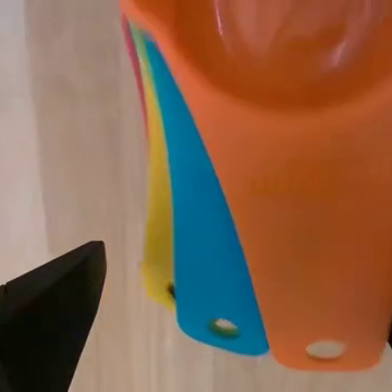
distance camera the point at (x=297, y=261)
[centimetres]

Roughly 8.2 centimetres from the viewpoint.

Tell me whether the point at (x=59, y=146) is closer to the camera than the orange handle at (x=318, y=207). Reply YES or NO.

NO

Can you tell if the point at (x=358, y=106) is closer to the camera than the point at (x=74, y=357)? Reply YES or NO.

YES

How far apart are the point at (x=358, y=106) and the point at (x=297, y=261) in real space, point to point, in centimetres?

Close to 3.6 centimetres.

